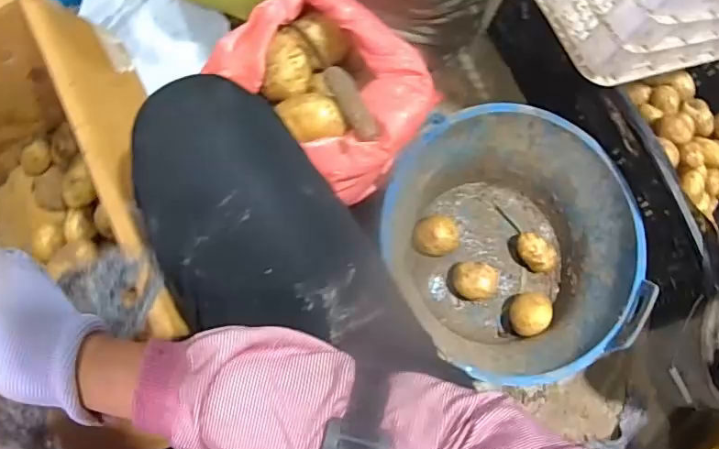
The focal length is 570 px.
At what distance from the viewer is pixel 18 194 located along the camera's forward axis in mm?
825

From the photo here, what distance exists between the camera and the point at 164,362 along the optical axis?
27.2 centimetres

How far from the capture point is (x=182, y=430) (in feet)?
0.871

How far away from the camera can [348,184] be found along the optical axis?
69.6cm

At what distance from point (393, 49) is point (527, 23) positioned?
0.364 meters

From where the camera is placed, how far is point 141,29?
0.846 m

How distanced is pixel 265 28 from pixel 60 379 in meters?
0.566

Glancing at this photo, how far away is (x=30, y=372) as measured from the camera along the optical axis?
0.817 ft

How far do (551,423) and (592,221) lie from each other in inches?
13.03

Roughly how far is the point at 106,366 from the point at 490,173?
0.725 metres

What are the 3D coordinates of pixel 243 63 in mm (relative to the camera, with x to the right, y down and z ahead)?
(-147, -203, 681)

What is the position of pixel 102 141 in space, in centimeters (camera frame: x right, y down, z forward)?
(-25.0, -8.2, 50.4)

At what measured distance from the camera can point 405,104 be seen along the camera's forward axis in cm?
66.7

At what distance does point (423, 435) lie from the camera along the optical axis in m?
0.279

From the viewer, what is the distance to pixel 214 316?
16.51 inches

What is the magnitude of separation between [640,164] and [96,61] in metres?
0.750

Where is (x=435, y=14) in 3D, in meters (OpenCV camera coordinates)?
(0.114, -0.323, 0.818)
